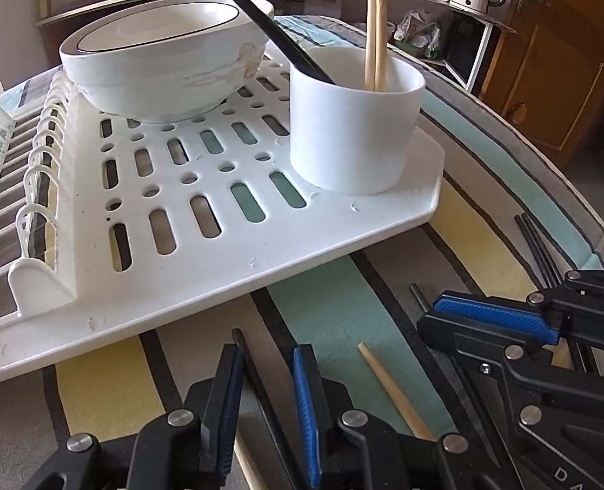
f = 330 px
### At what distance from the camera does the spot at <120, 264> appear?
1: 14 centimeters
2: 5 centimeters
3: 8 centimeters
1

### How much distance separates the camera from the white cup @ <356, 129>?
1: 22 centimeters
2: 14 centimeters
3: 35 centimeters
2

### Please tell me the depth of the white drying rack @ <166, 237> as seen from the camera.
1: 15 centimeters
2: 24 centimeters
1

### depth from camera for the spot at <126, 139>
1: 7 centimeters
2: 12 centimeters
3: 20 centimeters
3

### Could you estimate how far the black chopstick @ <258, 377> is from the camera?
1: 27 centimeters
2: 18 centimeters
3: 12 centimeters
3

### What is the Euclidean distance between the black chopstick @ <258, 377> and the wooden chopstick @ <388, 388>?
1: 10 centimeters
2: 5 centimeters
2

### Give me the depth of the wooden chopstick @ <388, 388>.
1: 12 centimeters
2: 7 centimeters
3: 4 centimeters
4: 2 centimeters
1

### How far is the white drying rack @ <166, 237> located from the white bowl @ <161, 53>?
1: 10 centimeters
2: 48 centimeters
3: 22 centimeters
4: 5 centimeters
1

